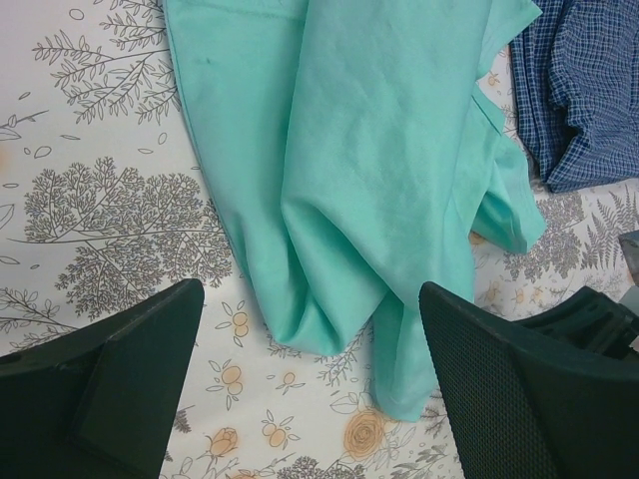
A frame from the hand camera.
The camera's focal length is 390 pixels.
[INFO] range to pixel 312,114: 22.8 cm
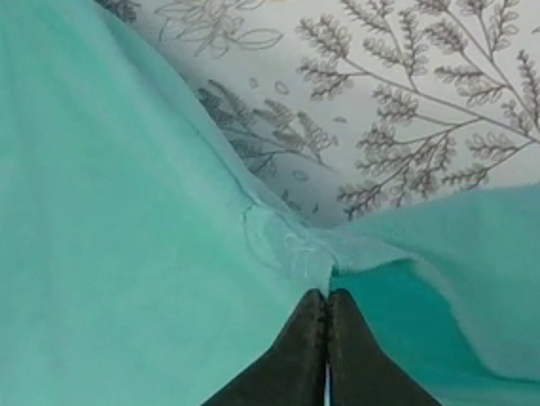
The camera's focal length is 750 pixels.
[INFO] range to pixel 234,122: 31.1 cm
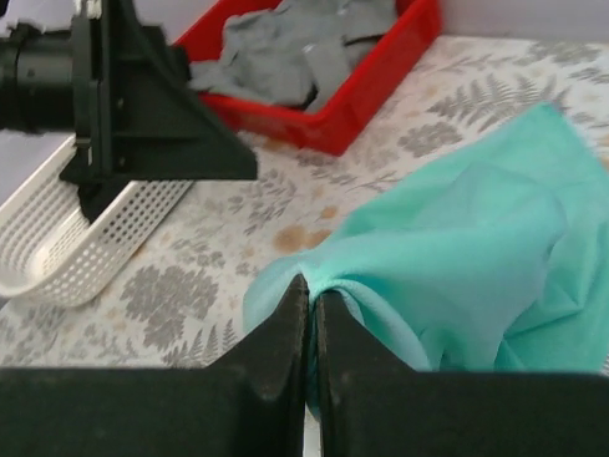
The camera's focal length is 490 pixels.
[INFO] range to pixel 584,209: 41.4 cm
